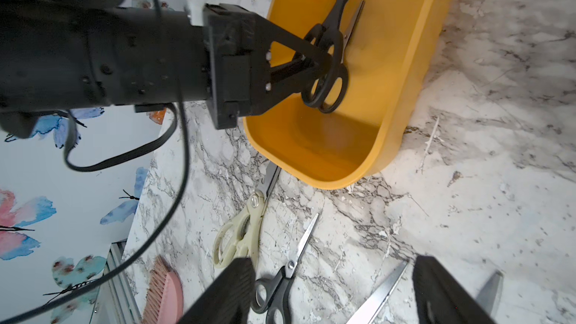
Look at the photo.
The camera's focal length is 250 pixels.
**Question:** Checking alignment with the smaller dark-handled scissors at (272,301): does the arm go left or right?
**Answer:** left

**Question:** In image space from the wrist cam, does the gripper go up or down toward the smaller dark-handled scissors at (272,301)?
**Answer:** down

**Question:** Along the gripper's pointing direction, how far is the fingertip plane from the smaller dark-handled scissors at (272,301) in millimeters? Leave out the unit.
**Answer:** 106

